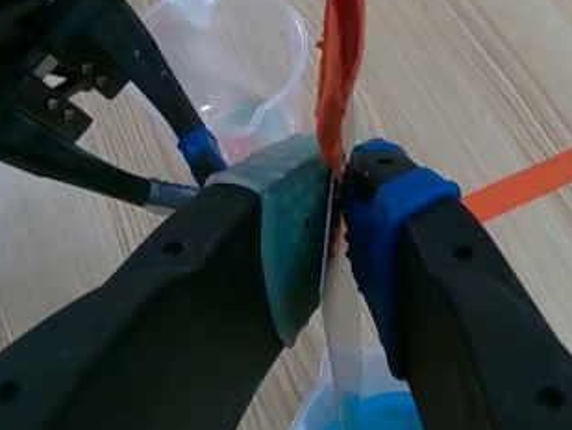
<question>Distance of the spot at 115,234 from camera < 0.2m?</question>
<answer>no</answer>
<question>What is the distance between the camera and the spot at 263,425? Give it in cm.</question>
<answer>about 38.3cm</answer>
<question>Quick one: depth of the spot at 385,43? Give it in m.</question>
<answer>about 0.480m</answer>
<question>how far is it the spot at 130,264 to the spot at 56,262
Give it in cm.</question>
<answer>about 36.4cm</answer>
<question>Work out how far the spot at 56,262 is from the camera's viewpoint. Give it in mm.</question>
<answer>about 435mm</answer>
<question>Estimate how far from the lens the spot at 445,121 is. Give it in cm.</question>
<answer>about 44.9cm</answer>
